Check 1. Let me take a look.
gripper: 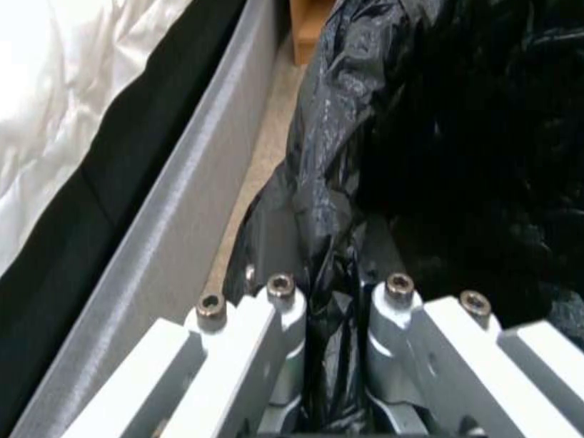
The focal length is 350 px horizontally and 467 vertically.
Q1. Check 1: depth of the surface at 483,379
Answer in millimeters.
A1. 68

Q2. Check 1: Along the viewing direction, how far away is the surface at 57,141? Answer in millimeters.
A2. 298

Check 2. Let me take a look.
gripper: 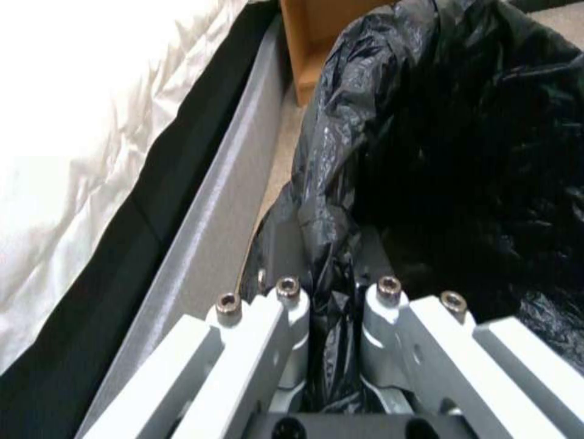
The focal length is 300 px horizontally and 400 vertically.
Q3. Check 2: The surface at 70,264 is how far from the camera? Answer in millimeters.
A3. 303

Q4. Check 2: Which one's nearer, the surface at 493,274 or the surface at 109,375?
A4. surface at 493,274

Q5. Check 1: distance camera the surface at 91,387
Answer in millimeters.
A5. 370

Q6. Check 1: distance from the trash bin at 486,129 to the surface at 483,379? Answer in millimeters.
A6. 138

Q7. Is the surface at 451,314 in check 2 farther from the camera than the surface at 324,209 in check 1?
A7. nope

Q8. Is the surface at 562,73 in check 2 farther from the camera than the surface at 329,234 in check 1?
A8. yep

